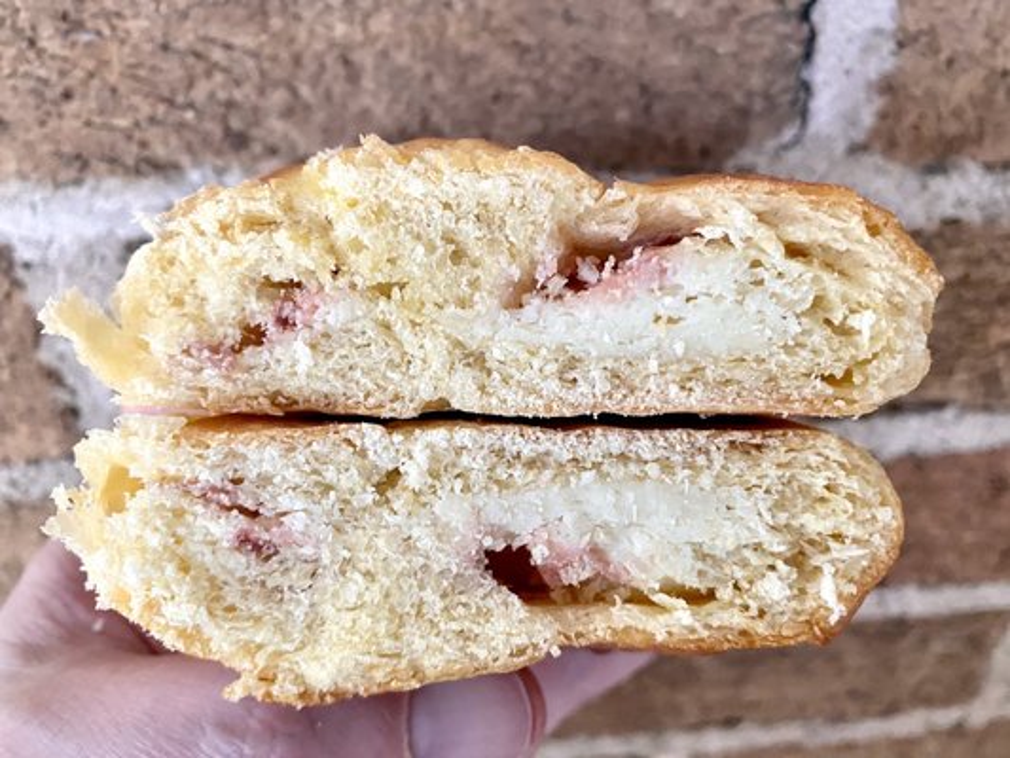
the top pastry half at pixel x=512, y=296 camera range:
19.3 centimeters
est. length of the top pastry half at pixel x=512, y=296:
11.0 centimeters
